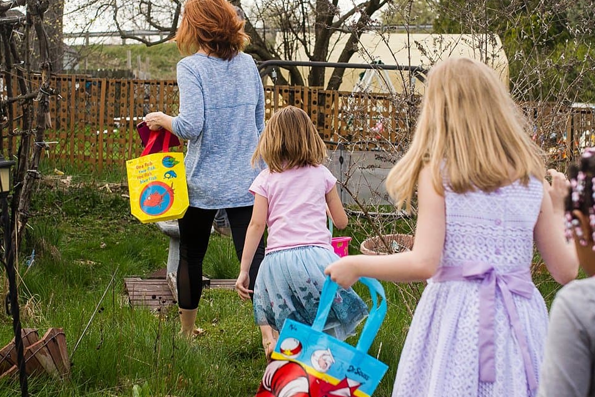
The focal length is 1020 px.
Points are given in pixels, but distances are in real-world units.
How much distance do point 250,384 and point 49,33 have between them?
1351 centimetres

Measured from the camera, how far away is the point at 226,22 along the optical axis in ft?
18.2

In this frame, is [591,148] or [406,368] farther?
[406,368]

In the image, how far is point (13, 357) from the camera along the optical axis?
14.5 ft

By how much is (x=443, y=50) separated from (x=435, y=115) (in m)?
5.61

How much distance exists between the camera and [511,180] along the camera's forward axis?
307 centimetres

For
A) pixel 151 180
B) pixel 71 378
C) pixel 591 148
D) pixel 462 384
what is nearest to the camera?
pixel 591 148

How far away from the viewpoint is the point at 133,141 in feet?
44.2

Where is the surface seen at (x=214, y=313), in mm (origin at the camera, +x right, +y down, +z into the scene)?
(-546, 752, 6830)

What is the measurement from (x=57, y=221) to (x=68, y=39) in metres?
9.81

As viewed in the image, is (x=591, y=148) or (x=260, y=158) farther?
(x=260, y=158)

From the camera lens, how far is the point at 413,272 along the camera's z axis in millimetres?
2982

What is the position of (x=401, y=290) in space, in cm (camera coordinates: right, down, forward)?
(60, 53, 598)

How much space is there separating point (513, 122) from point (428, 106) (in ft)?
0.87

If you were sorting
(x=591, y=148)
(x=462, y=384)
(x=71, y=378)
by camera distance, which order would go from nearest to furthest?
(x=591, y=148) < (x=462, y=384) < (x=71, y=378)

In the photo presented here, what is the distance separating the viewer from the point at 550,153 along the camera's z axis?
23.6ft

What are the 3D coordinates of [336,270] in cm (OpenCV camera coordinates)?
(11, 21, 300)

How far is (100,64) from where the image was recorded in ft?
105

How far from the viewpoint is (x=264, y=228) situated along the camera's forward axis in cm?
527

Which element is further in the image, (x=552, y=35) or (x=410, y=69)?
(x=552, y=35)

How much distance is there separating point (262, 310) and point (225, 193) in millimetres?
686

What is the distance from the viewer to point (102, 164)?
13631 millimetres

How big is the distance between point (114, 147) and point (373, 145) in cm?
657
